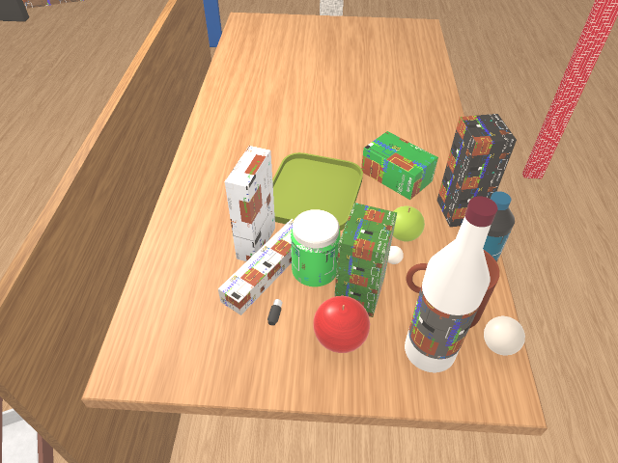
<question>Please identify which of the box at (258, 272) and the surface at (374, 187) is nearest the camera. Tell me briefly.</question>
<answer>The box at (258, 272), I think.</answer>
<question>What's the as-the-crow-flies distance from the plug at (274, 313) to the ball at (504, 336)? Tell me briefly.</question>
<answer>About 33.8 centimetres, straight-line.</answer>
<question>Check whether the distance from the camera to the plug at (274, 313) exceeds 30 centimetres. (Y/N)</question>
<answer>Y</answer>
<question>i need the depth for the ball at (504, 336)
Tell me briefly.</question>
<answer>About 70.8 centimetres from the camera.</answer>
<question>Report the depth value at the surface at (590, 150). Tell me briefly.</question>
<answer>Estimated at 240.3 centimetres.</answer>
<question>am i right that the surface at (418, 188) is further from camera than the surface at (491, 236)
(Y/N)</question>
<answer>Y</answer>
